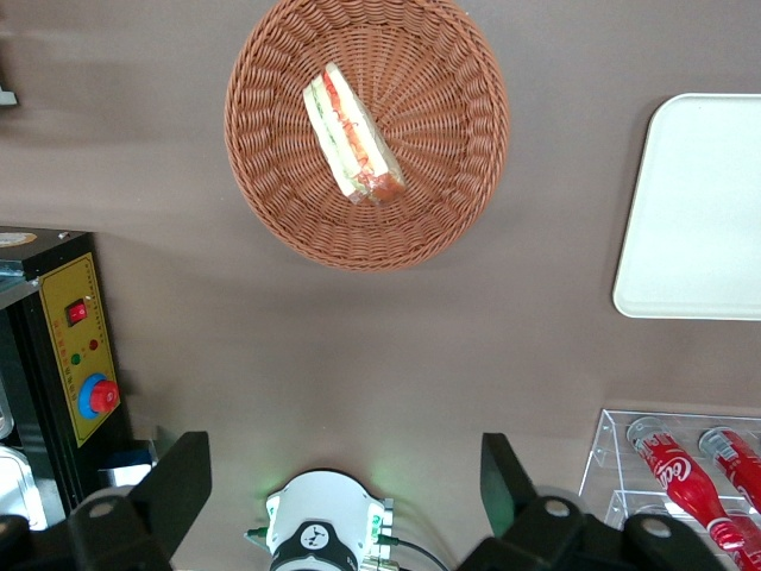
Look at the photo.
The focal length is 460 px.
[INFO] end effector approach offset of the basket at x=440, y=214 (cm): 38
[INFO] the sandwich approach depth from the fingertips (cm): 30
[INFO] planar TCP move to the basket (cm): right 8 and up 8
